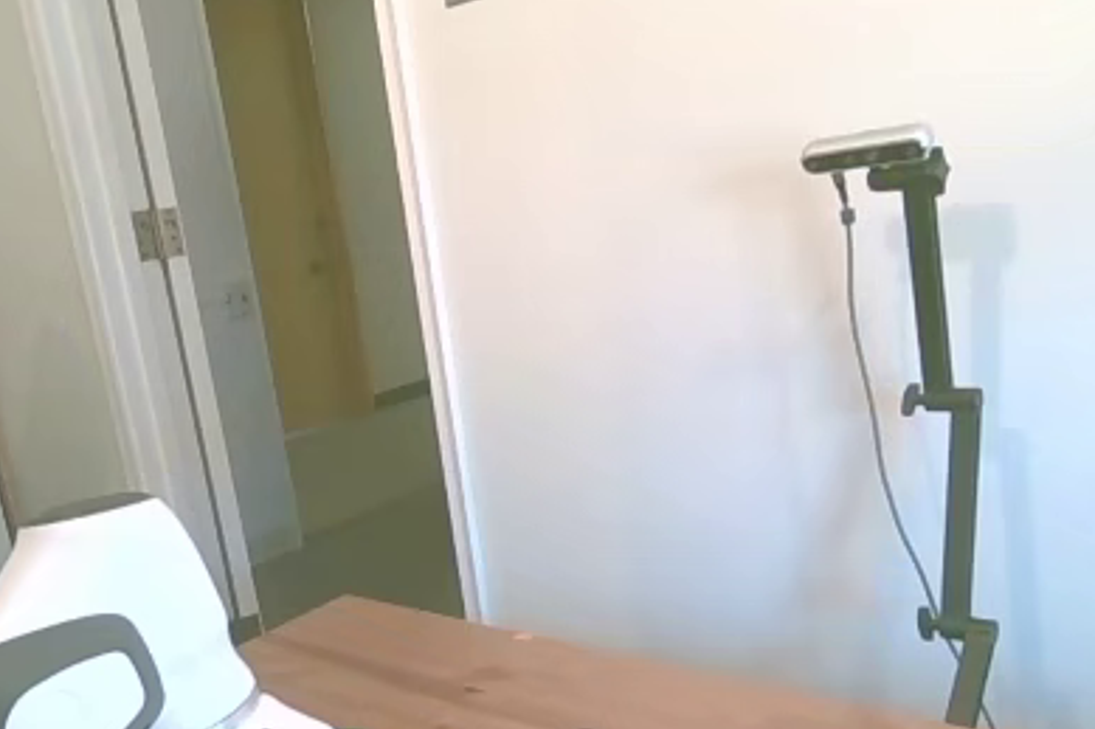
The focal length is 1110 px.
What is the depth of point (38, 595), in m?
0.534
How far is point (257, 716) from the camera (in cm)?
60.9
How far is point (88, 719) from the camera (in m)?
0.518
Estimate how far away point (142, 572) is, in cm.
56.5
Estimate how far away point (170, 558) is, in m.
0.578
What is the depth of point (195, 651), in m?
0.582
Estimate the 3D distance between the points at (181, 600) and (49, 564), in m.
0.068
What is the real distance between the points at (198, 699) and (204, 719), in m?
0.011
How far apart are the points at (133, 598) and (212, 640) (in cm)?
5.1
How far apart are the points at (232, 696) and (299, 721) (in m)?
0.040
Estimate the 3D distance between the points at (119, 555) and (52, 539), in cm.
3.4
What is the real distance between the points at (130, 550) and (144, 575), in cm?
1.5
